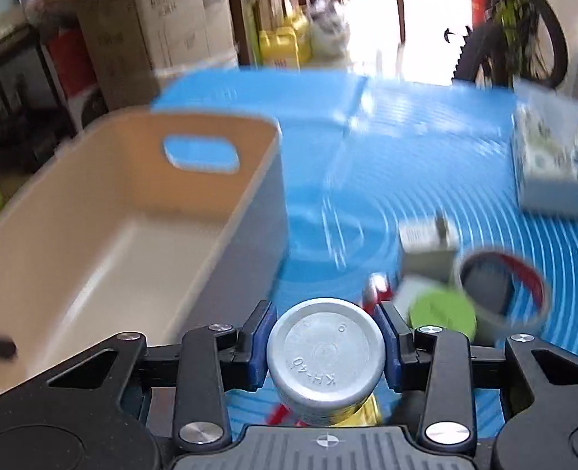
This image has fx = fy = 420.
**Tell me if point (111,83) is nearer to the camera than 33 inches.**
nope

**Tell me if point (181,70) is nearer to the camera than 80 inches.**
yep

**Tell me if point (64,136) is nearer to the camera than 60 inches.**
yep

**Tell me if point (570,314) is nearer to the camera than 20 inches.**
yep

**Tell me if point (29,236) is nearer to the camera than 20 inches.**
yep

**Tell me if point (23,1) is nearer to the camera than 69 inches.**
yep

